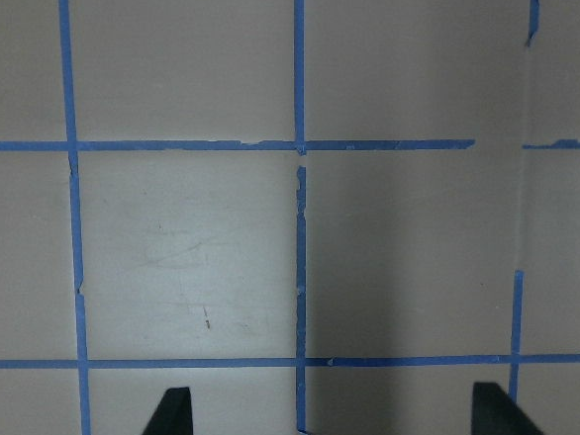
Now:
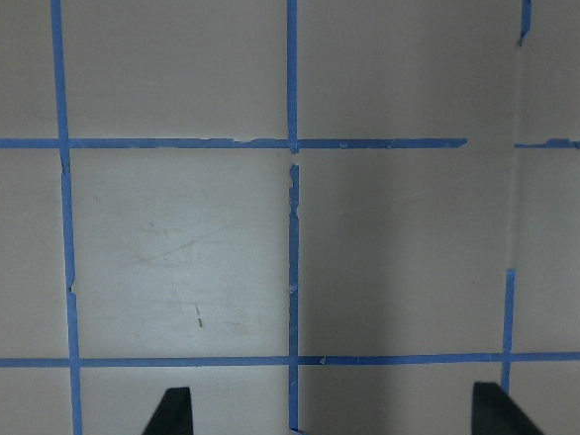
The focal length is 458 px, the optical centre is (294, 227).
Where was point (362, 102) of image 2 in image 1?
[369, 103]
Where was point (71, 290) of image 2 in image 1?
[80, 291]
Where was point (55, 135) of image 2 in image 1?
[64, 138]
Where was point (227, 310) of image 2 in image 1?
[234, 312]
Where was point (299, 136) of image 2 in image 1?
[306, 138]
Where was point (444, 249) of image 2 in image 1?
[452, 251]
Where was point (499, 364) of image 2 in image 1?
[507, 366]
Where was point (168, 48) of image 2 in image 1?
[176, 51]
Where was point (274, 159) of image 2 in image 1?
[281, 161]
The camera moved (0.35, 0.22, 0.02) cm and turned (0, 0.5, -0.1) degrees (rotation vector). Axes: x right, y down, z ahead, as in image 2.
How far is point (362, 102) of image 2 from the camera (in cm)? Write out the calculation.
In image 1: (369, 103)
Lens distortion: small
Corrected for the turn = (369, 103) rotated by (0, -0.5, 0.1) degrees = (365, 103)
Shift in x = 365 - 362 = 3 px, too small to triangulate
Depth: about 48.3 cm
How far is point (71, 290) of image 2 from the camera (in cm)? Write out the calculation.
In image 1: (80, 291)
Lens distortion: small
Corrected for the turn = (80, 291) rotated by (0, -0.5, 0.1) degrees = (75, 291)
Shift in x = 75 - 71 = 4 px, too small to triangulate
Depth: about 49.6 cm
